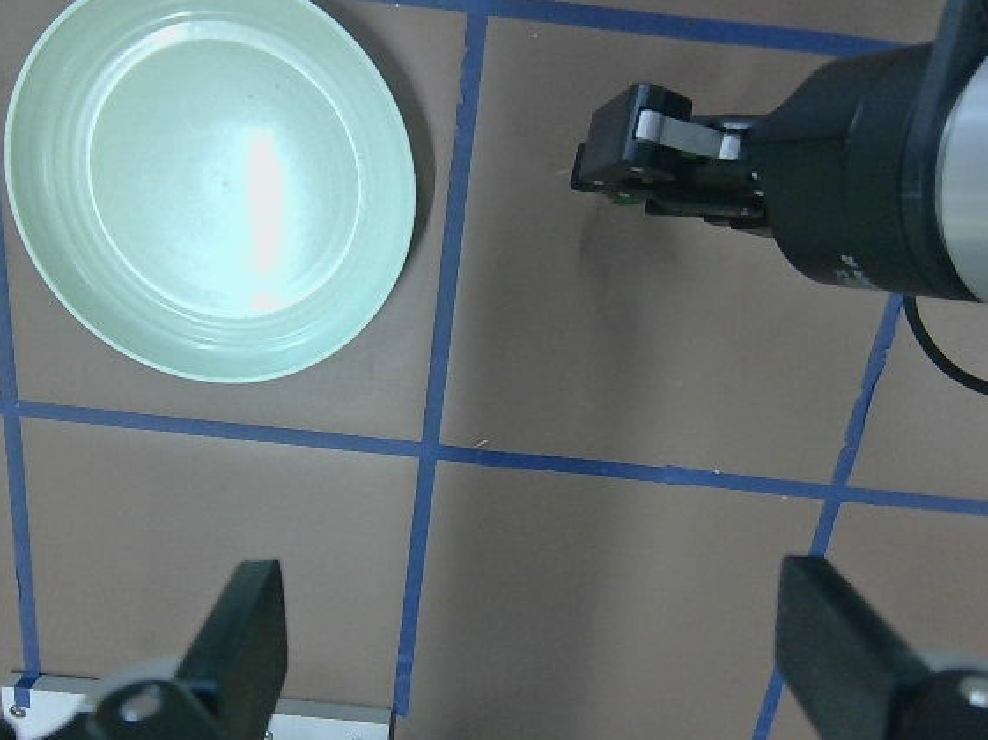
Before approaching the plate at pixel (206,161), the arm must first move 14.9 centimeters to the left and 9.0 centimeters up.
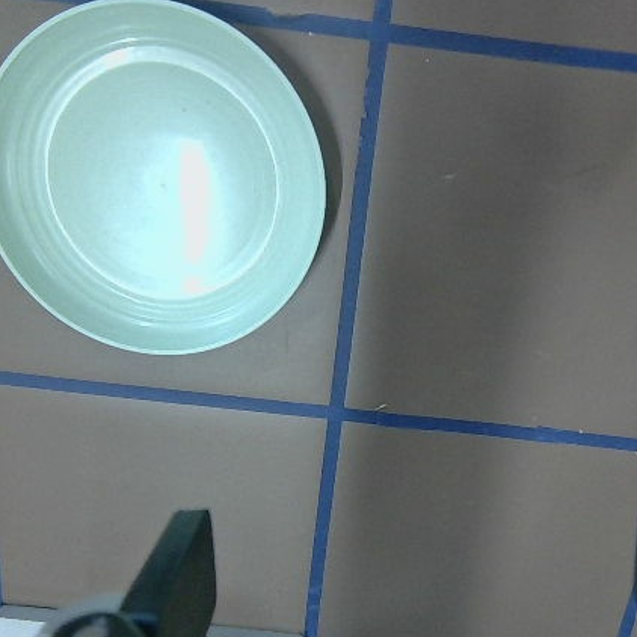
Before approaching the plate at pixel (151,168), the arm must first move 14.7 centimeters to the left and 9.1 centimeters up.
